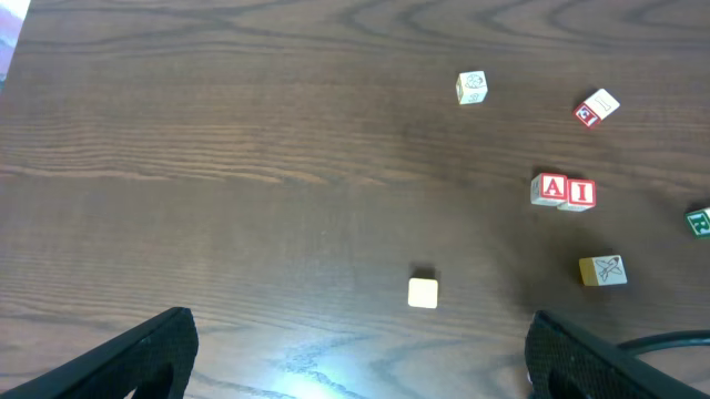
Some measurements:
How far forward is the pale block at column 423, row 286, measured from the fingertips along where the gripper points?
24.1 cm from the fingertips.
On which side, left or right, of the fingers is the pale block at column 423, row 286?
For the pale block at column 423, row 286, it's right.
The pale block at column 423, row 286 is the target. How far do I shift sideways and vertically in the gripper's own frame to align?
Move the gripper 7.2 cm right and 18.6 cm down.
